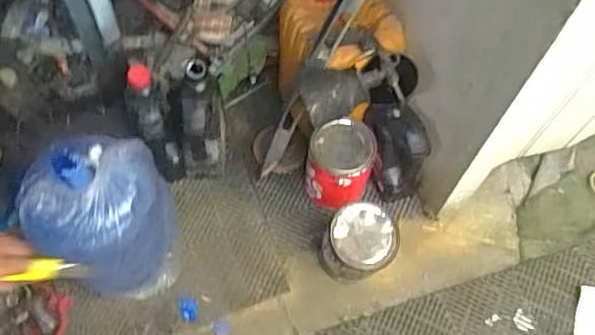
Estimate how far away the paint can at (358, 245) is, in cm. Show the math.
Endpoints: (319, 246), (399, 246)
Physical span ≈ 19.4 cm
Apparent span = 399 - 319 = 80 px
Focal length ≈ 580 px
Distance from the camera = focal length * physical span / apparent span = 580 * 19.4 / 80 = 140.7 cm
